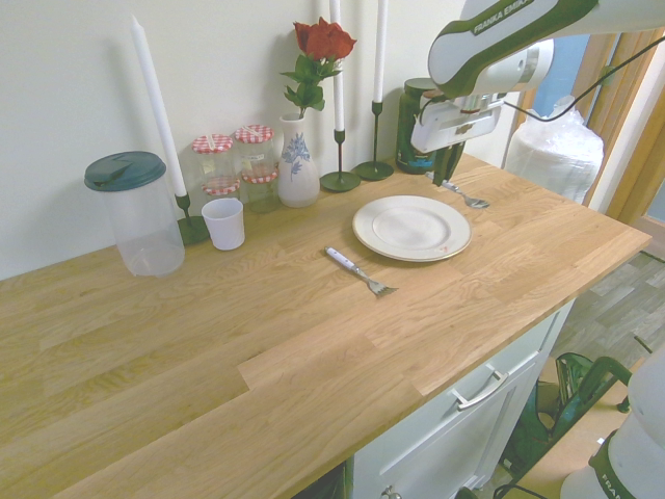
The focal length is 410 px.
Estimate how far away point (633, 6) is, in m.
0.378
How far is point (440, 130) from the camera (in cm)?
71.1
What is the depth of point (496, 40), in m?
0.476
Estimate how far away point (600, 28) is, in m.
0.413
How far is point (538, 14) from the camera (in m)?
0.424
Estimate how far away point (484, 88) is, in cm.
56.7
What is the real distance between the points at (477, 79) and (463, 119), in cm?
19.1
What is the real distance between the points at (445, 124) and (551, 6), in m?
0.300
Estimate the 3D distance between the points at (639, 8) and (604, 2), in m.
0.031
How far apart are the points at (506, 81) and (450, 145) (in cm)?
19.1
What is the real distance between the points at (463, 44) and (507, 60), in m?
0.073
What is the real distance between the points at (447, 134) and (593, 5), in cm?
34.1
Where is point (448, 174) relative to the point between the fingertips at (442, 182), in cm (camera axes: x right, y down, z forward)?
0.7, -1.3, -2.0
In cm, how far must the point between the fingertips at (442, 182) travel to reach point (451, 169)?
3.6
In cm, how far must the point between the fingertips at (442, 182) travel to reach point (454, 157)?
6.3
